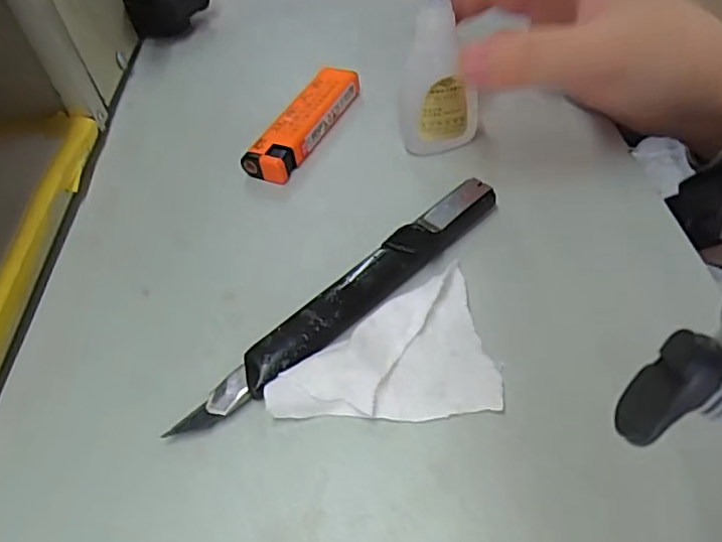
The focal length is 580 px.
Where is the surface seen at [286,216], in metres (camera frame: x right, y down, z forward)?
(-0.033, -0.024, 0.257)

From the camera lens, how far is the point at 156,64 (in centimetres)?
35.5

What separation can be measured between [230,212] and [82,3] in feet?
0.506

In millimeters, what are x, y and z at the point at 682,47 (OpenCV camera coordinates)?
(119, -83, 217)

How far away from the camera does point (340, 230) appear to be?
24.5 cm

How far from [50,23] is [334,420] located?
0.773 ft

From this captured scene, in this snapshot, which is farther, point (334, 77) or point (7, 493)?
point (334, 77)

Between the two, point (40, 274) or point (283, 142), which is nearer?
point (40, 274)

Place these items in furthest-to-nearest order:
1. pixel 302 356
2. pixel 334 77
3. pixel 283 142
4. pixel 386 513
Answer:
pixel 334 77
pixel 283 142
pixel 302 356
pixel 386 513

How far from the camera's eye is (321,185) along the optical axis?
0.870 ft

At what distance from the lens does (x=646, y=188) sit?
244 mm

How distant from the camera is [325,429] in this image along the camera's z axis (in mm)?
184

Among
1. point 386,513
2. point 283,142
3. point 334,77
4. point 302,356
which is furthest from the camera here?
point 334,77

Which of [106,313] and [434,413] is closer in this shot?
[434,413]

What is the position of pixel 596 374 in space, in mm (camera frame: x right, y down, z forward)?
(73, 32, 182)

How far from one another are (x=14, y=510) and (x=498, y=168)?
0.728ft

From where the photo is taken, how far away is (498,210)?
23.9 centimetres

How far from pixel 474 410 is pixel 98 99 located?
0.834 ft

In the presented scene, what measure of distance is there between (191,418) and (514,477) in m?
0.101

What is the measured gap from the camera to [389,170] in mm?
266

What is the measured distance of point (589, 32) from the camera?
210mm

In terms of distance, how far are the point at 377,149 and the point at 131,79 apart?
0.561 feet

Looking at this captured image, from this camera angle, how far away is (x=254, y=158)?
0.267 m
